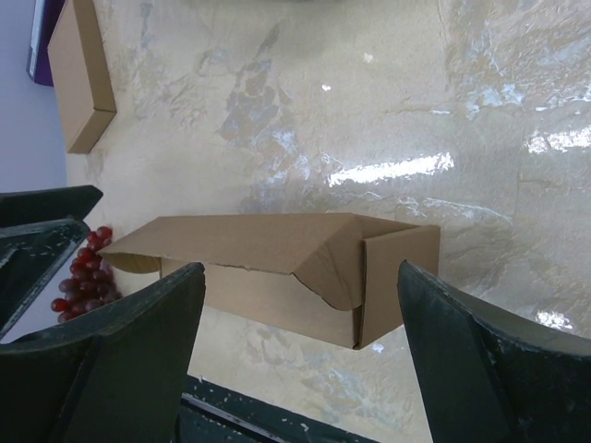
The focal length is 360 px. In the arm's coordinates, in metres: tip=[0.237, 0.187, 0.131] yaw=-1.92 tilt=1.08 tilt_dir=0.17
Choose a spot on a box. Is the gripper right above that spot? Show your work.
Box: at (315, 276)
Spot straight below the gripper: (299, 270)
Gap right in the image ≈ 0.010 m
Gap up in the image ≈ -0.002 m
Image right, in the arm's axes = (cos(yaw), sin(yaw)) = (cos(-1.92), sin(-1.92)) = (-0.342, -0.940)
Image up, in the arm's axes = (-sin(yaw), cos(yaw)) = (0.940, -0.342)
Move = gap right × image right + gap up × image up = 0.010 × (-0.342, -0.940) + (-0.002) × (0.940, -0.342) = (-0.005, -0.009) m
Goal = tip + move = (0.237, 0.187) + (-0.005, -0.009) = (0.232, 0.178) m
Length of the move = √((-0.005)² + (-0.009)²) = 0.010 m
Lined up (within 0.02 m)? 0.010 < 0.02, so yes
